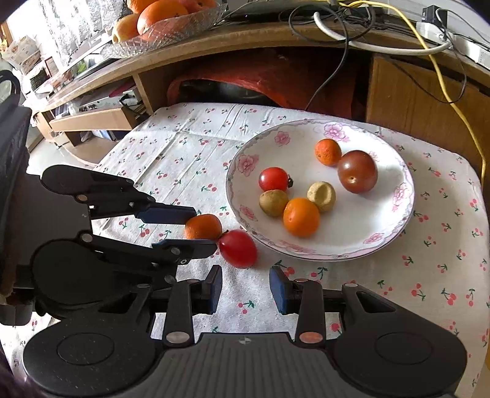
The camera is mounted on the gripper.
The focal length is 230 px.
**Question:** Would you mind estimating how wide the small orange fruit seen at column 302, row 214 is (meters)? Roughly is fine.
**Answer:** 0.03

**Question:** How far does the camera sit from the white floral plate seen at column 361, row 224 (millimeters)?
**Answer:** 184

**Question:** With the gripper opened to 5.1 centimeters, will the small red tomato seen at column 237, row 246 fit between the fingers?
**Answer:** Yes

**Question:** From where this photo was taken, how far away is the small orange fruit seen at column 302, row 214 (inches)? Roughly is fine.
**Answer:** 7

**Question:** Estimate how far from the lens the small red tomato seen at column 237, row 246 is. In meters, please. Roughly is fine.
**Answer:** 0.18

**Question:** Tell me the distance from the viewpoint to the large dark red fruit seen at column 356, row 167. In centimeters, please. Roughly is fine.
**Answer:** 18

